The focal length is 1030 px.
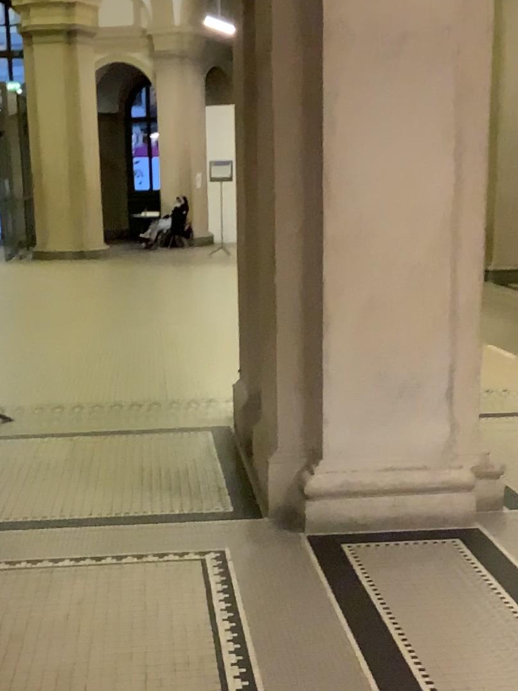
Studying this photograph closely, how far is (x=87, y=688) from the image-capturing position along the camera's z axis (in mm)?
2847

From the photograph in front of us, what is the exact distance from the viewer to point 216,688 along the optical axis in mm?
2847

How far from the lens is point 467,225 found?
427 centimetres

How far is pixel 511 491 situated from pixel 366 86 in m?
1.85

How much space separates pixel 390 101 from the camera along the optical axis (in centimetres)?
400

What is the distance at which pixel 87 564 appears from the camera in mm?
3810

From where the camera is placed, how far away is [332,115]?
3.98 meters

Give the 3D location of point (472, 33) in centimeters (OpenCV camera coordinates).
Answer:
(84, -122, 411)

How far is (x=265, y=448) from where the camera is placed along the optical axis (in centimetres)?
462

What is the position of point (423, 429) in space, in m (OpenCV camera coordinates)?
(0.68, 0.35, 4.25)

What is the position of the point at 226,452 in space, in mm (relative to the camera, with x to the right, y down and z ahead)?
(-157, 522, 4963)

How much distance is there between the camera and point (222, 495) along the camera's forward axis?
4585 mm

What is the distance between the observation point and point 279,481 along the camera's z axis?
4.31 metres
